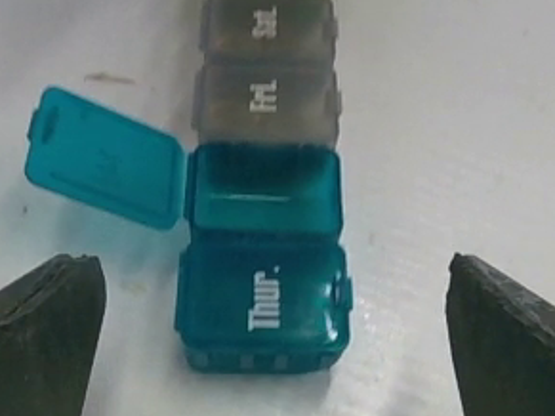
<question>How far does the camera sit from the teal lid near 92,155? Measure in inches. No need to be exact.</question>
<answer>7</answer>
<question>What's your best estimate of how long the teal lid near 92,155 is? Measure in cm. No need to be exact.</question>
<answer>4</answer>
